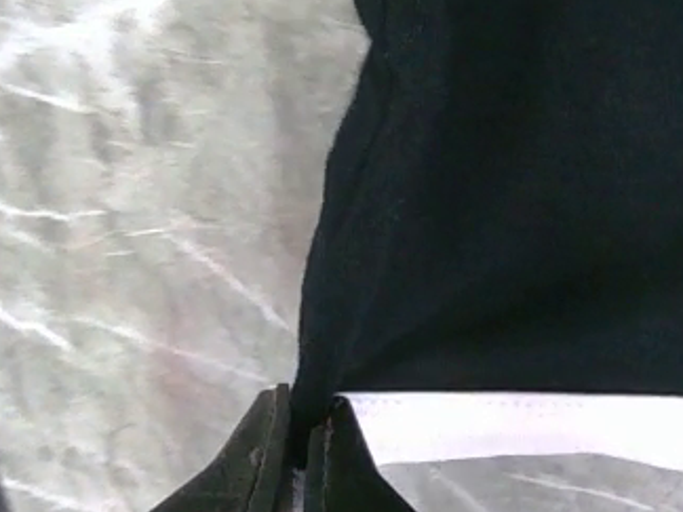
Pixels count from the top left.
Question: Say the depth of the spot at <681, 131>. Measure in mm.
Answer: 158 mm

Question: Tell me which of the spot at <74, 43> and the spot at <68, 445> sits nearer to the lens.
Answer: The spot at <74, 43>

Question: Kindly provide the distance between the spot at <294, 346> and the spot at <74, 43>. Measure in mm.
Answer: 72 mm

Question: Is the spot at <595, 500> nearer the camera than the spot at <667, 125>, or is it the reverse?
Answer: The spot at <667, 125>

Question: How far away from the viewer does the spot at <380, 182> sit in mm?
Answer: 167 mm

